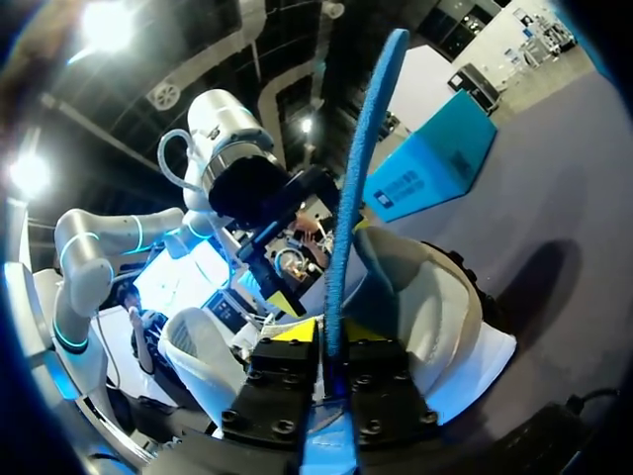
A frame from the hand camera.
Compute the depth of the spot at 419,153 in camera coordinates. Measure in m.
0.322 metres

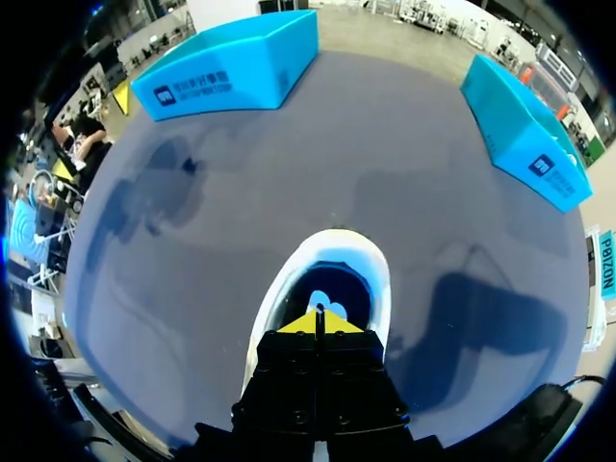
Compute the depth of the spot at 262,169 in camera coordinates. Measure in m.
0.253 metres

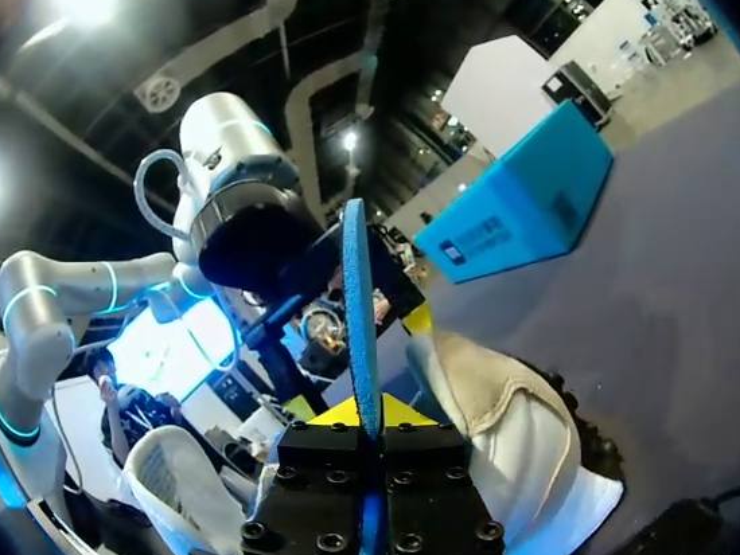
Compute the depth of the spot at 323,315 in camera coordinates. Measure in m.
3.197 metres

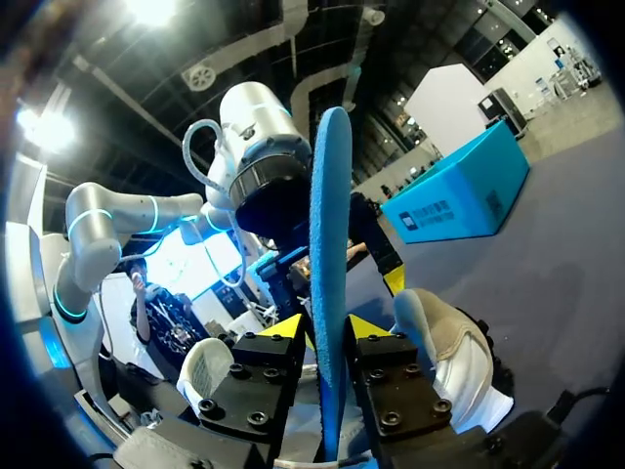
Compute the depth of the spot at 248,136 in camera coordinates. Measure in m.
0.196 metres

